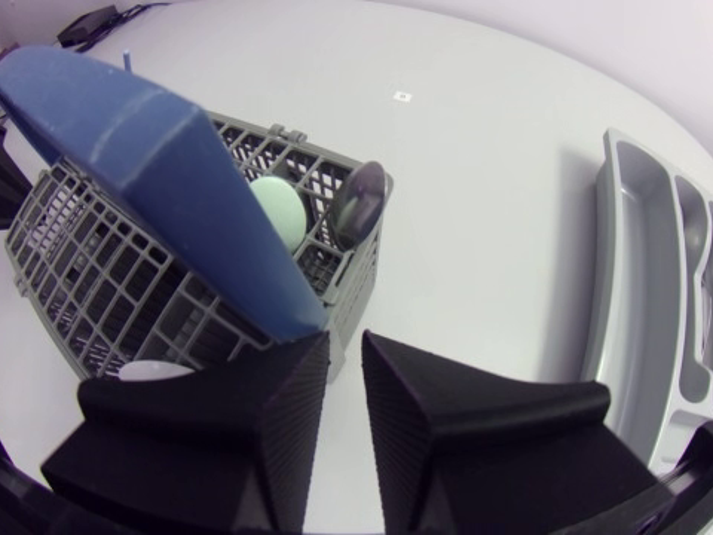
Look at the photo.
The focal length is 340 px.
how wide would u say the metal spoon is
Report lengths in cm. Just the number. 1.7
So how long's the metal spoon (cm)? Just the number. 3.0
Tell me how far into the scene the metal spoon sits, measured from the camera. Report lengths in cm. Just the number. 10.8
